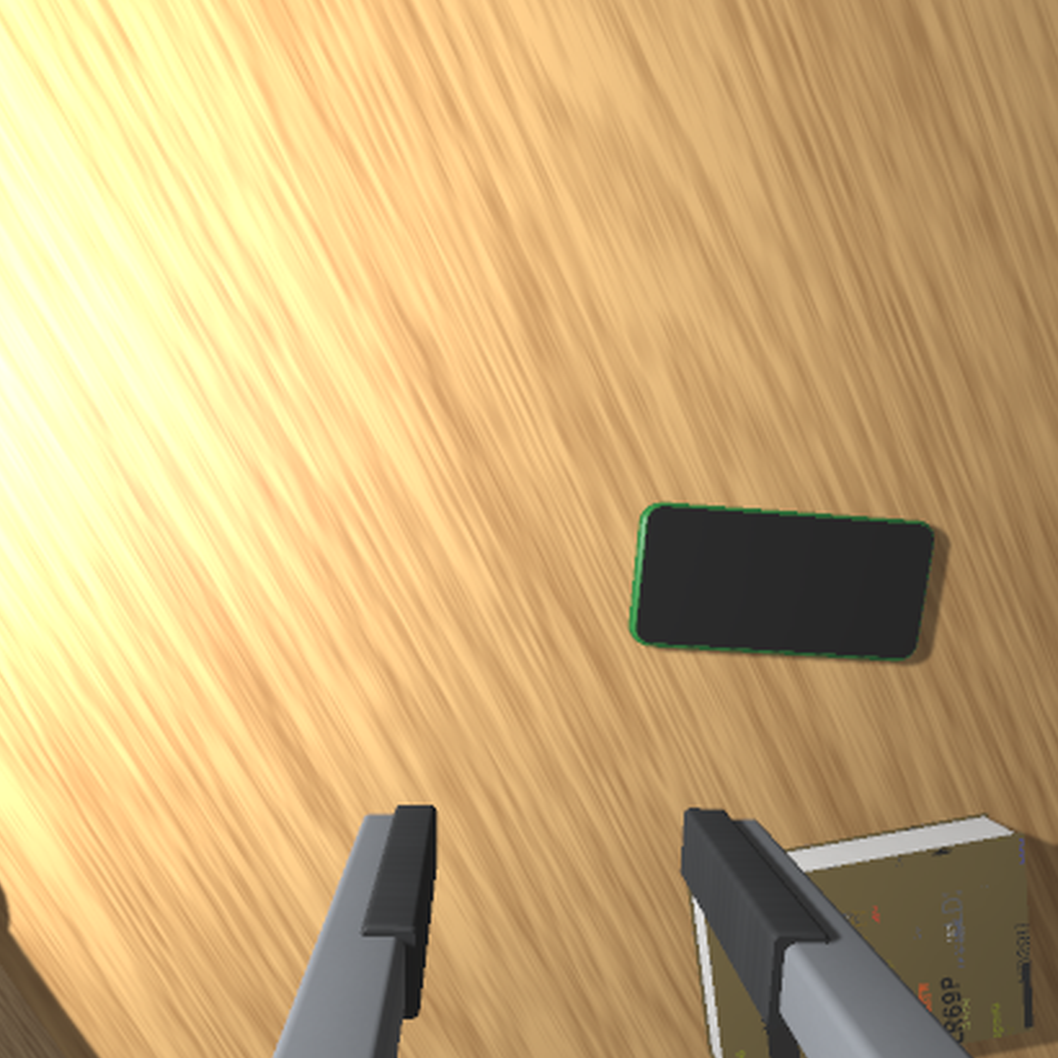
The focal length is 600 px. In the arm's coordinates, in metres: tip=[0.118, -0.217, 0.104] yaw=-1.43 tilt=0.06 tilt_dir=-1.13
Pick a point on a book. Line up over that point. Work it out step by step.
Book: pixel (917, 919)
Spot straight below the gripper: (493, 655)
Error right in the image ≈ 0.226 m
Error up in the image ≈ -0.138 m
Image right, in the arm's axes = (cos(yaw), sin(yaw)) = (cos(-1.43), sin(-1.43)) = (0.140, -0.990)
Image up, in the arm's axes = (-sin(yaw), cos(yaw)) = (0.990, 0.140)
Move = error right × image right + error up × image up = 0.226 × (0.140, -0.990) + (-0.138) × (0.990, 0.140) = (-0.105, -0.243) m
Target = tip + move = (0.118, -0.217) + (-0.105, -0.243) = (0.013, -0.460) m
Distance to move = √((-0.105)² + (-0.243)²) = 0.265 m
Lined up before the move (within 0.02 m)? 0.265 ≥ 0.02, so no
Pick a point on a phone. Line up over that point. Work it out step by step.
Phone: pixel (780, 581)
Spot straight below the gripper: (493, 655)
Error right in the image ≈ 0.146 m
Error up in the image ≈ 0.041 m
Image right, in the arm's axes = (cos(yaw), sin(yaw)) = (cos(-1.43), sin(-1.43)) = (0.140, -0.990)
Image up, in the arm's axes = (-sin(yaw), cos(yaw)) = (0.990, 0.140)
Move = error right × image right + error up × image up = 0.146 × (0.140, -0.990) + 0.041 × (0.990, 0.140) = (0.061, -0.139) m
Target = tip + move = (0.118, -0.217) + (0.061, -0.139) = (0.179, -0.356) m
Distance to move = √(0.061² + (-0.139)²) = 0.152 m
Lined up before the move (within 0.02 m)? 0.152 ≥ 0.02, so no
